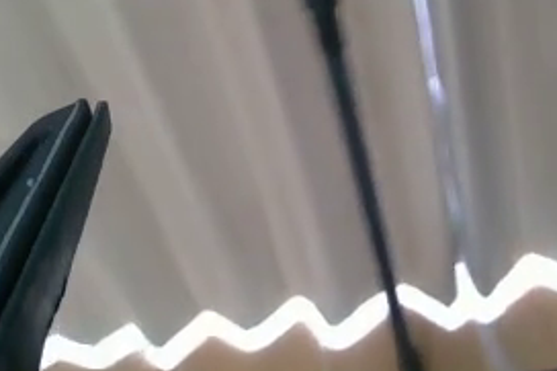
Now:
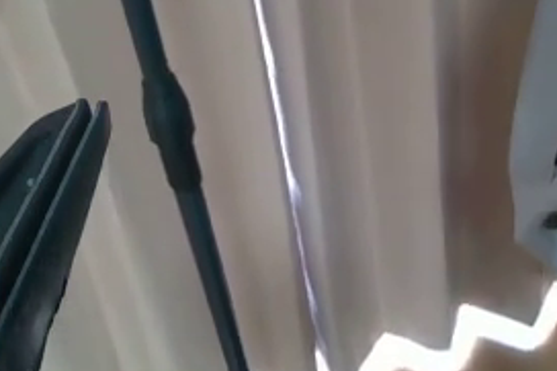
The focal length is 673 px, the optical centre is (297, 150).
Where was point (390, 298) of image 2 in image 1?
[533, 221]
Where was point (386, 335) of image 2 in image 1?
[528, 254]
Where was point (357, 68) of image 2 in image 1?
out of view
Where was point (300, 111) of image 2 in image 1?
[443, 17]
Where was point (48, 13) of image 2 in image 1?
out of view
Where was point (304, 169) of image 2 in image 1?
[447, 74]
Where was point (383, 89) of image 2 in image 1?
out of view
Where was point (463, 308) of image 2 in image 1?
out of view
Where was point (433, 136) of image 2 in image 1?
out of view
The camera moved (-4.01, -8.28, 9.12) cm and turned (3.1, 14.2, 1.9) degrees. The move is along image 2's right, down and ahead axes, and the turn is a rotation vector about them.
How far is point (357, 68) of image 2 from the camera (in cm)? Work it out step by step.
Match in image 1: out of view, so can't triangulate
Estimated depth: about 83.3 cm
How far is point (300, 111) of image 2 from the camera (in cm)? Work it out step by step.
Match in image 1: (443, 17)
Lens distortion: small
Without the rotation = (443, 17) rotated by (-3.1, -14.2, -1.9) degrees = (270, 55)
Parallax in y = 55 - 111 = -56 px
Pixels from centre = 55 - 150 = -95 px
Depth = (focal length * move down - pixels from centre * move ahead) / parallax = (673 * (-8.28) - (-95) * 9.12) / (-56) = (-5572.44 - (-866.4)) / (-56) = -4706.04 / (-56) = 84.0 cm
